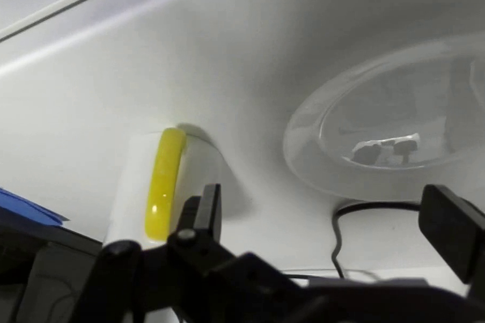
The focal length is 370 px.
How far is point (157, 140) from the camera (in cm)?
27.8
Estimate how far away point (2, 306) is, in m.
0.430
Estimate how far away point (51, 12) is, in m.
0.205
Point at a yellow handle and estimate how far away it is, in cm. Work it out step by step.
Pixel: (172, 142)
Opposite edges: (154, 239), (173, 128)
Apparent size = √((173 - 154)² + (239 - 128)²) = 113 px
Actual size ≈ 7.4 cm
Distance from the camera = focal length × actual size / apparent size = 370 × 7.4 / 113 = 24.2 cm
